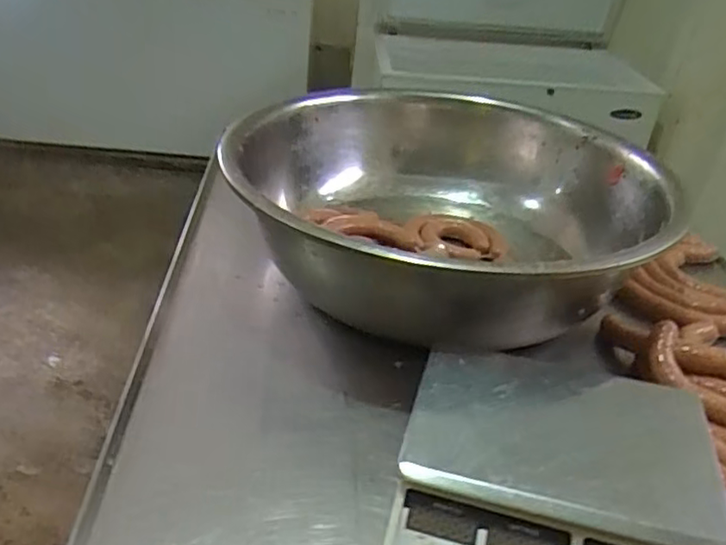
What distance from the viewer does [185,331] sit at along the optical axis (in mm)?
1026

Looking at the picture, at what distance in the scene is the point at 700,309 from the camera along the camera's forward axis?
1049mm

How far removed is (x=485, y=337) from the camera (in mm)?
918

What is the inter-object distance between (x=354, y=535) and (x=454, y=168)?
81.3 cm

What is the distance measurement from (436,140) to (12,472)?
4.419ft

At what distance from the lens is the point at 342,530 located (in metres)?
0.69

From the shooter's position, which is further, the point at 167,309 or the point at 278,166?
the point at 278,166

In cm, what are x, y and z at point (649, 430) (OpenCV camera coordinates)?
(31.4, 17.3, 68.8)

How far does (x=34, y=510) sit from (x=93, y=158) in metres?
1.38

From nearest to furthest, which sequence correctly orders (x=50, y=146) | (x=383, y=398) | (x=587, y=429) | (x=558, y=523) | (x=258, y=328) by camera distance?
(x=558, y=523)
(x=587, y=429)
(x=383, y=398)
(x=258, y=328)
(x=50, y=146)

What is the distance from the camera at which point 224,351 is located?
999 millimetres

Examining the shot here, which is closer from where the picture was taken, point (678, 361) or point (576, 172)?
point (678, 361)

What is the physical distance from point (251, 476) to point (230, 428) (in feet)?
0.38

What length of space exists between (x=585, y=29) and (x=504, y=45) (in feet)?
0.86

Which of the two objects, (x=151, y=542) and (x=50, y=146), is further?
(x=50, y=146)

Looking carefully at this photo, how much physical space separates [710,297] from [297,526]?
793 millimetres

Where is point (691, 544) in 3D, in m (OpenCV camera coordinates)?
(0.307, 0.255, 0.587)

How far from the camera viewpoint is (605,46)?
2.39 meters

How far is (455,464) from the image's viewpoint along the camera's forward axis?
637 mm

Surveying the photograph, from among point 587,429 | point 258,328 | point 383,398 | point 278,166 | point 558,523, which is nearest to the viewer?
point 558,523

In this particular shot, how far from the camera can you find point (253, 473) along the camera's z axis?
29.85 inches

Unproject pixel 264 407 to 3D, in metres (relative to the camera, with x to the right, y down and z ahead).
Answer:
(-0.139, 0.190, 0.884)

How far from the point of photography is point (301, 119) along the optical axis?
1204mm
